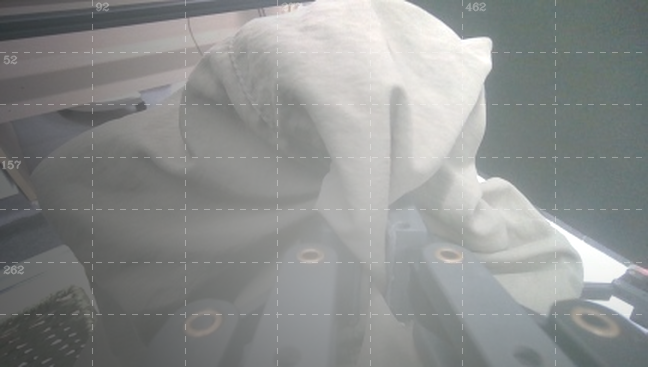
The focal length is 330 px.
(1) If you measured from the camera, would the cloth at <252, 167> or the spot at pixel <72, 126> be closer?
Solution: The cloth at <252, 167>
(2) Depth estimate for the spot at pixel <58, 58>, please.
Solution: ~1057mm
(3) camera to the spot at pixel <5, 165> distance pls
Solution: ~1104mm
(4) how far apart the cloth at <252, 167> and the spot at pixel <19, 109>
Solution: ~1383mm
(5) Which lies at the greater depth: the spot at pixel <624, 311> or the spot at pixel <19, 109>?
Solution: The spot at pixel <19, 109>
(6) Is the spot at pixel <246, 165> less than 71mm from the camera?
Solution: Nope
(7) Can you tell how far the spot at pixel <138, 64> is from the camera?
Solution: ~1194mm
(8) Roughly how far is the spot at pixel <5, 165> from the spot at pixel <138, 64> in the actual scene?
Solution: ~549mm
